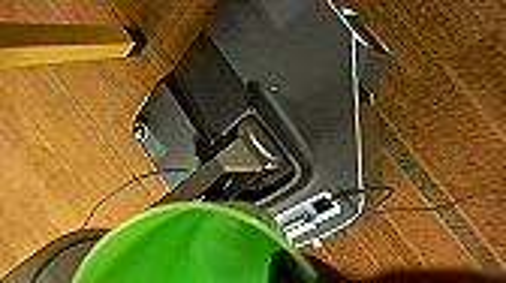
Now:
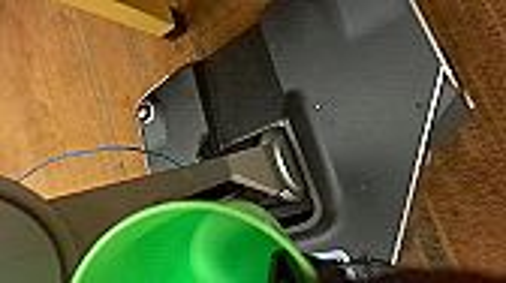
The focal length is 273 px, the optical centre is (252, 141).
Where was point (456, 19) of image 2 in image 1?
out of view
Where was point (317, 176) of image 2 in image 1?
[289, 143]
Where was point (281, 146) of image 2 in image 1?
[255, 131]
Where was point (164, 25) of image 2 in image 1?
[124, 47]
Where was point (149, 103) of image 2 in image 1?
[142, 124]
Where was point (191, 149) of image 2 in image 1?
[188, 151]
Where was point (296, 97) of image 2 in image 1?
[256, 87]
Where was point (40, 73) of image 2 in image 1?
[28, 120]
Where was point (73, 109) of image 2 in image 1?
[72, 143]
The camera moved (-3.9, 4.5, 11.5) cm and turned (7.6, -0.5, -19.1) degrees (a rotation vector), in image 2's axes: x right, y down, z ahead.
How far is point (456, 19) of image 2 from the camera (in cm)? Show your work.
In image 1: out of view, so can't triangulate
Estimated depth: about 59.0 cm
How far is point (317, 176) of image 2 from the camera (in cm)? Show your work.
In image 1: (289, 143)
Lens distortion: small
With the camera's turn undone = (289, 143) rotated by (-7.6, 0.5, 19.1) degrees = (283, 191)
Parallax in x = 283 - 317 = -34 px
Pixels from centre = 283 - 252 = 31 px
Depth = (focal length * move right - pixels from centre * move ahead) / parallax = (273 * (-3.9) - 31 * 11.5) / (-34) = (-1064.7 - 356.5) / (-34) = -1421.2 / (-34) = 41.8 cm
